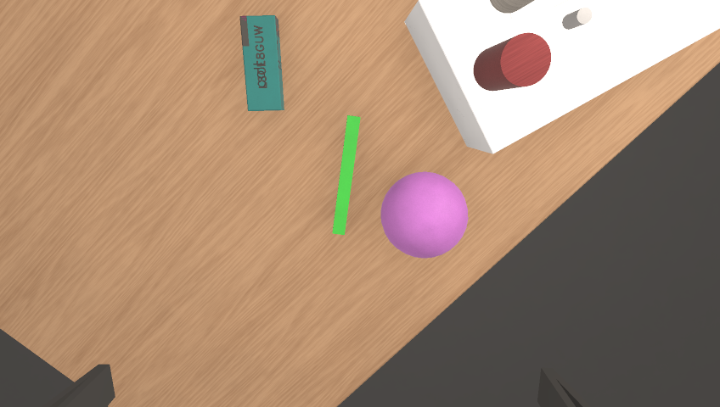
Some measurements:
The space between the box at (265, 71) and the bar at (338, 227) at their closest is 51 mm.
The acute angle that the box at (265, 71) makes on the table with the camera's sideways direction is 88°.
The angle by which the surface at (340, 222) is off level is 0°.
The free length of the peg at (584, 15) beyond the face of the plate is 17 mm.
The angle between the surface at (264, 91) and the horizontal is 0°.
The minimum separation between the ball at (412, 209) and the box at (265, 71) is 103 mm.
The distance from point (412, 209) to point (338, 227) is 73 mm.
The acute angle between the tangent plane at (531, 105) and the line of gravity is 90°.
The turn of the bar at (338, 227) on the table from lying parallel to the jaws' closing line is 82°.
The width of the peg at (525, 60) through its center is 28 mm.
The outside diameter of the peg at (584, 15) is 9 mm.
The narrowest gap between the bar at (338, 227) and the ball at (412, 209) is 27 mm.
